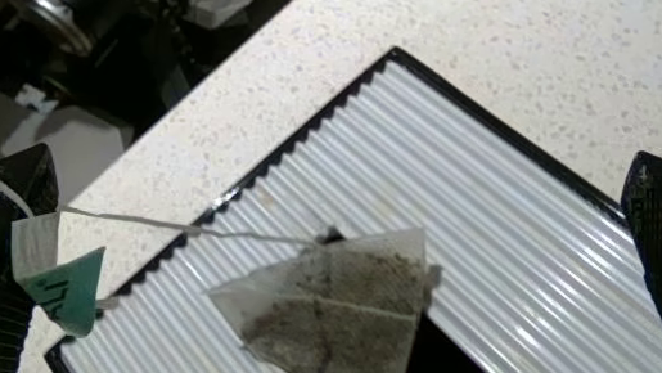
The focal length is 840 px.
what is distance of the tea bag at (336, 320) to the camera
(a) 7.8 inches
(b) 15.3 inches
a
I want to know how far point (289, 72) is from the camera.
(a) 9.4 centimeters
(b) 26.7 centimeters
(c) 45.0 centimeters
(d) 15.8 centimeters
c
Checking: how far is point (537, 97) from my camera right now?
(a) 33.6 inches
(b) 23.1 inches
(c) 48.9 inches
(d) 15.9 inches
d
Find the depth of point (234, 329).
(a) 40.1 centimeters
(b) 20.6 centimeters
b
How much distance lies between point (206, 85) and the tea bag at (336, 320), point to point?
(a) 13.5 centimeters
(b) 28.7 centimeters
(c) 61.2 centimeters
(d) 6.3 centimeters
b
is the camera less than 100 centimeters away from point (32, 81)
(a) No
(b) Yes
a
